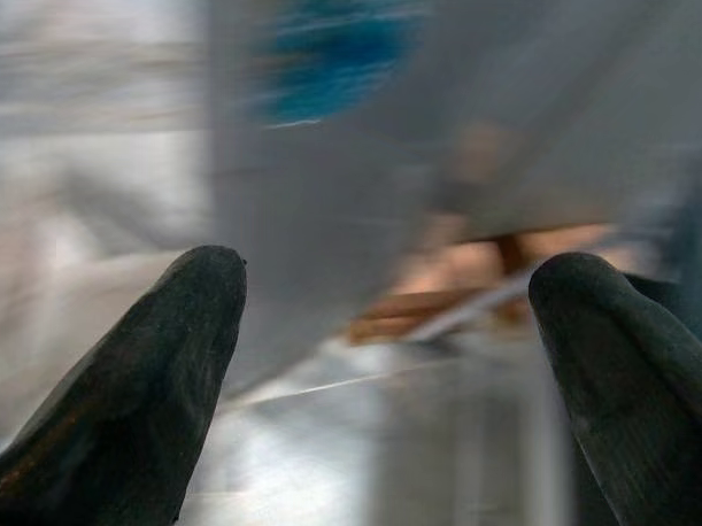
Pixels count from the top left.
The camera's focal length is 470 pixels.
Operator: What's the distance to the spot at 425,478 from the camera position in centimetres? Number only.
Robot: 81.1
Operator: Relative to the camera, is the spot at 7,322 nearer than the spot at 633,474? (Y/N)
Robot: N
Operator: The spot at 617,417 — depth in centimetres? Number only.
Robot: 7.2
Operator: From where the camera is, is the spot at 135,310 the more distant one compared to the spot at 148,186? (Y/N)
Robot: N
Operator: Would the spot at 198,311 be more than 6 cm from the camera in this shot? (Y/N)
Robot: Y
Operator: What's the 3D distance the spot at 135,310 to the spot at 633,474 in centimetres? Number only.
Robot: 8.0
Operator: Work out how far the spot at 617,417 is from the spot at 198,311. I need it in centimetres. Number only.
Robot: 6.8
